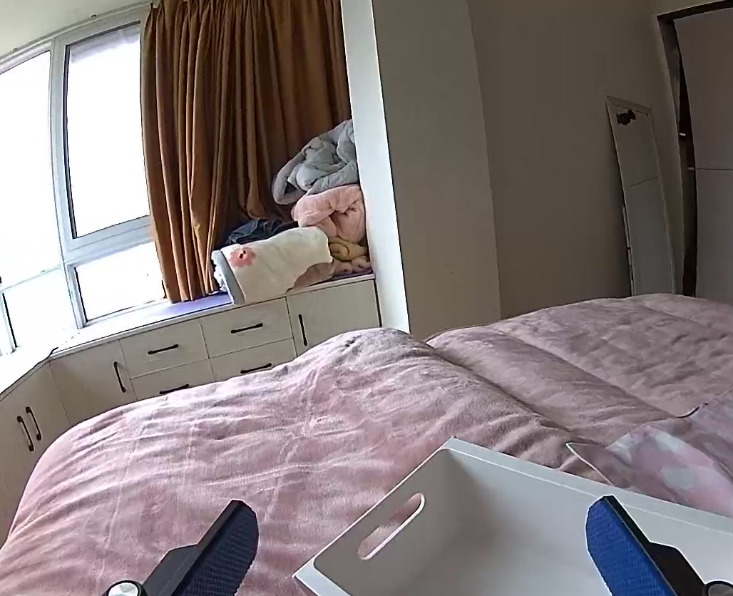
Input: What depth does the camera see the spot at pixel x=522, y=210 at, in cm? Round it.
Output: ~174 centimetres
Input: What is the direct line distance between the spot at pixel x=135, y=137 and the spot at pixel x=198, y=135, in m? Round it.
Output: ~0.46 metres
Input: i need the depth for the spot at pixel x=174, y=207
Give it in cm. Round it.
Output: ~199 centimetres
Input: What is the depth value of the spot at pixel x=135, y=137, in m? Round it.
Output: ~2.03 metres
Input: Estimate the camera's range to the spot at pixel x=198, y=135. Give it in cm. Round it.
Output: ~192 centimetres
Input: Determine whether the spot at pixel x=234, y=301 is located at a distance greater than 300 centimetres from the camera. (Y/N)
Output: N
